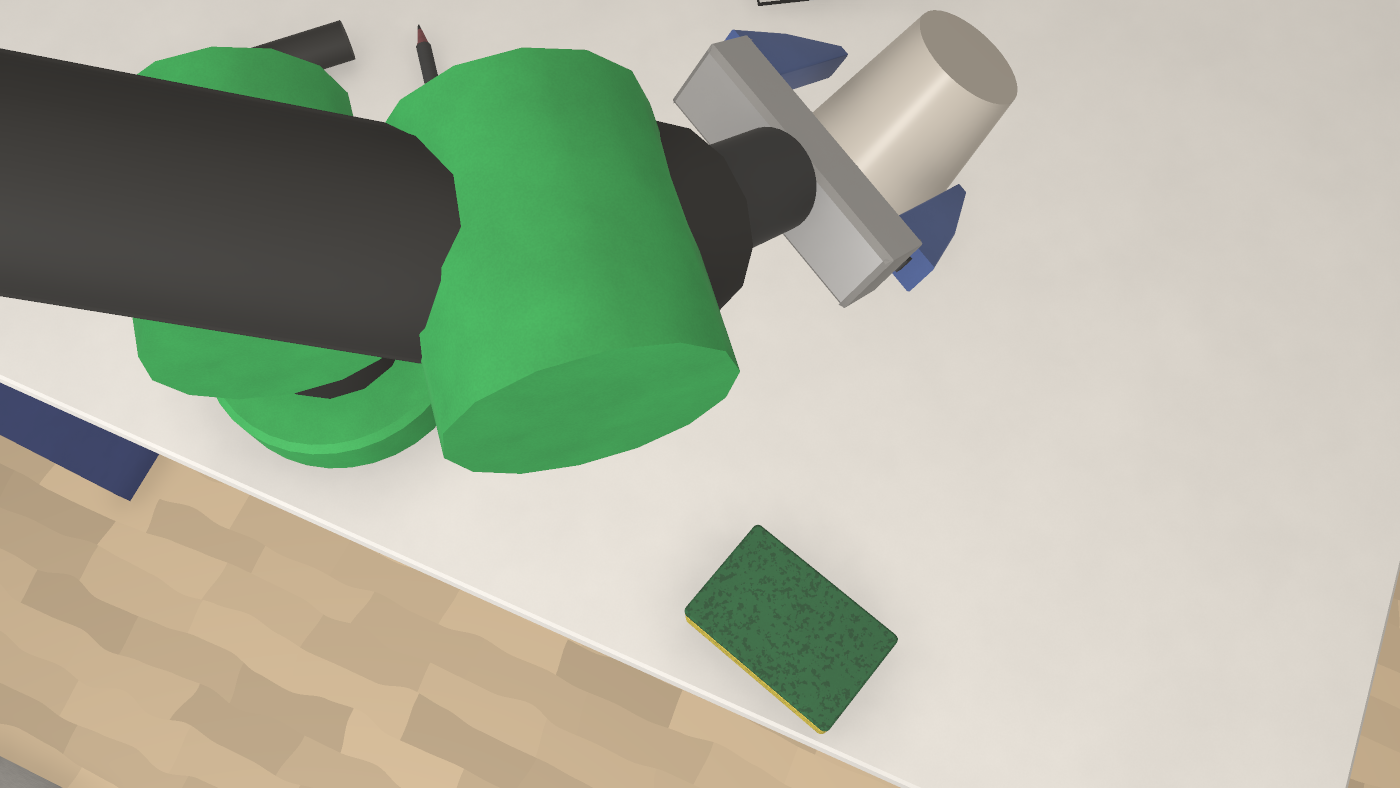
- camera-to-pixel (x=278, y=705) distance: 145.9 centimetres.
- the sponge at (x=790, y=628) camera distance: 57.6 centimetres.
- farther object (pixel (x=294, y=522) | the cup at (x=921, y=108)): Pixel (x=294, y=522).
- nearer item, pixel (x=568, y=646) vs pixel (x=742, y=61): Pixel (x=742, y=61).
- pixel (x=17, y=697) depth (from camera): 146.8 centimetres.
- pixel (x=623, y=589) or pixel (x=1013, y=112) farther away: Pixel (x=1013, y=112).
